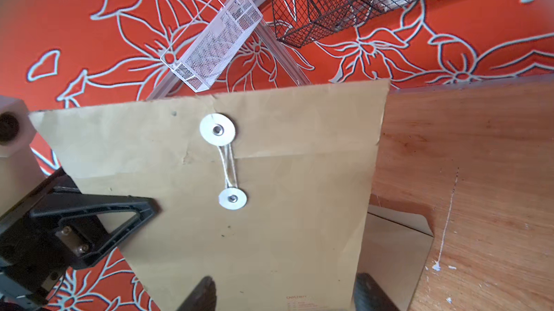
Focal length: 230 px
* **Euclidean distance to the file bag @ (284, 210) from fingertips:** 5 in.
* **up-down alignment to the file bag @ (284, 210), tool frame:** Down 2 in.
